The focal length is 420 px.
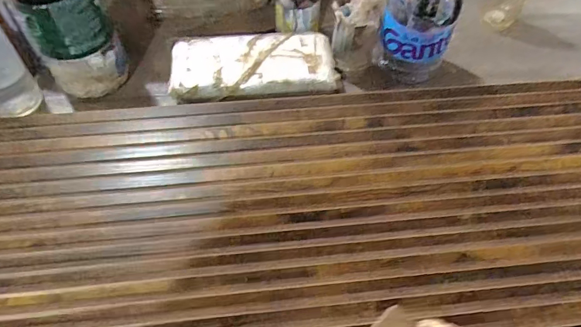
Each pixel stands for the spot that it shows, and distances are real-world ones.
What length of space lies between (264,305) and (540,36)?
65.2 centimetres

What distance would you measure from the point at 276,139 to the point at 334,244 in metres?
0.155

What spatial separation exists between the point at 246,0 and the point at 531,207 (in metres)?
0.552

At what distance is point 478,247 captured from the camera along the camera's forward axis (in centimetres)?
43.9

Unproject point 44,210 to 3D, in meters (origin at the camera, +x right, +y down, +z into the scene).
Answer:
(-0.270, 0.052, 0.462)

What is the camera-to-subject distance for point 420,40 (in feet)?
1.916

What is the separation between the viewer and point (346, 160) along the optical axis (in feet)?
1.631

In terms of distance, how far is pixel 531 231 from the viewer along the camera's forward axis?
1.512 feet

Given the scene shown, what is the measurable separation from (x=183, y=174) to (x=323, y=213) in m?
0.170

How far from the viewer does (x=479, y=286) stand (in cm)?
41.4

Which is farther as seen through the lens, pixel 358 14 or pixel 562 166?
pixel 358 14

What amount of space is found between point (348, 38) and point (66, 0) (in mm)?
370

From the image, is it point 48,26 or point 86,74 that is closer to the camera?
point 48,26

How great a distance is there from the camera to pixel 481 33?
75.2cm

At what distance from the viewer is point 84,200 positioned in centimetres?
47.1

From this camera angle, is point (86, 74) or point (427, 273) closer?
point (427, 273)

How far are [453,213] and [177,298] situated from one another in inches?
11.89

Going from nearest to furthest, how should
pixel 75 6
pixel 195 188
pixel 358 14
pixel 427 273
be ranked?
pixel 427 273, pixel 195 188, pixel 75 6, pixel 358 14

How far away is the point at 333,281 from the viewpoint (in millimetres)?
410

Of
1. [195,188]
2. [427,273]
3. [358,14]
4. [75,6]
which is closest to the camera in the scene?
[427,273]

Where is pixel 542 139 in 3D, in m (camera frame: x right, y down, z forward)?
(0.318, -0.031, 0.532)

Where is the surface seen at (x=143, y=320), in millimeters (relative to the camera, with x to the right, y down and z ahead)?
(-135, 144, 387)

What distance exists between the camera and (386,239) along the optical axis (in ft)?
1.425
